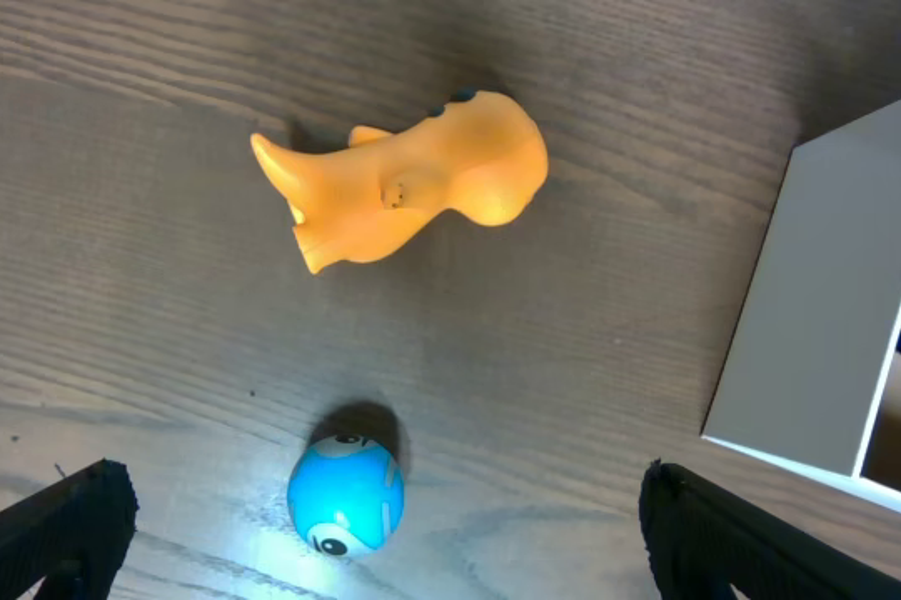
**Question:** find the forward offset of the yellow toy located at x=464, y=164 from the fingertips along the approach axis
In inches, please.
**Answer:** In the gripper's forward direction, the gap from the tips to the yellow toy located at x=464, y=164 measures 7.7 inches.

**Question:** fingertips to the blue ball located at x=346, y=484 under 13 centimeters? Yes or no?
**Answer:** No.

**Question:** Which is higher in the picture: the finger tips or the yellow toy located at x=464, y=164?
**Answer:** The yellow toy located at x=464, y=164 is higher in the picture.

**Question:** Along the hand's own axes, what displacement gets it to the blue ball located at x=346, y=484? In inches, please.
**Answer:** The TCP reaches the blue ball located at x=346, y=484 after a tool-frame translation of 0.6 inches left, 4.6 inches down and 4.7 inches forward.

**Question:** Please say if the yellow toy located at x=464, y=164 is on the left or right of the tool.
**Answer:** Relative to the end effector, the yellow toy located at x=464, y=164 falls on the right.

